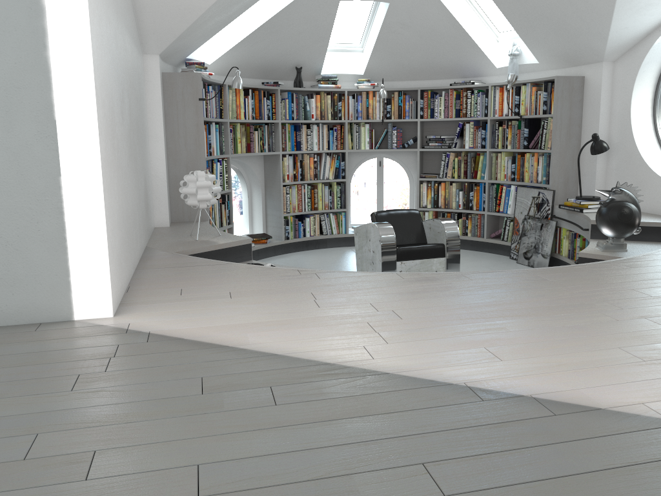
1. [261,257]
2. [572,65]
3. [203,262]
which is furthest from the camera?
[261,257]

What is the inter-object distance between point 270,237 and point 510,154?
308 cm

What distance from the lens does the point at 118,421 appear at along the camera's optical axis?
1.62 metres

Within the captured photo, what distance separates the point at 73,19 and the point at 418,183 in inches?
220

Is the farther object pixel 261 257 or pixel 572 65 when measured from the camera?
pixel 261 257

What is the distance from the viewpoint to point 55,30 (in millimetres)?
2322

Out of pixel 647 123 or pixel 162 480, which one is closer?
pixel 162 480

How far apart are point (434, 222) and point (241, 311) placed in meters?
3.36

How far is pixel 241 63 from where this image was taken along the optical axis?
259 inches

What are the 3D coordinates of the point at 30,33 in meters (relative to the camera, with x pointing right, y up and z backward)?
(-1.21, 0.79, -2.30)

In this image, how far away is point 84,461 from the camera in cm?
142

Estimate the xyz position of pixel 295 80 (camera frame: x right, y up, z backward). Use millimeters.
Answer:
(-438, 1874, -7132)

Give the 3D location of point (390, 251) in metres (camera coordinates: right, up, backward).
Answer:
(0.55, -0.19, -5.23)

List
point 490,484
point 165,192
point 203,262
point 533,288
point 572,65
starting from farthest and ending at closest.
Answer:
point 572,65
point 165,192
point 203,262
point 533,288
point 490,484

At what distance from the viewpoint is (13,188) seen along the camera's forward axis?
238 cm

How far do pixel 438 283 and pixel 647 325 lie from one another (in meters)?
1.01

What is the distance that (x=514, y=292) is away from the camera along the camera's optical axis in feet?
9.34

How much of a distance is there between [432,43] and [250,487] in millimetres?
6425

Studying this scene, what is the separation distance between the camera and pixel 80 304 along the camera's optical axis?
8.25 feet

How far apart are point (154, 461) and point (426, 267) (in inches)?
165

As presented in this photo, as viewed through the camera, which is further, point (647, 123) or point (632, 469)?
point (647, 123)

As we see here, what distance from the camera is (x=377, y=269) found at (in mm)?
5318

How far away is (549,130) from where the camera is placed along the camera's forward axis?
6201 mm
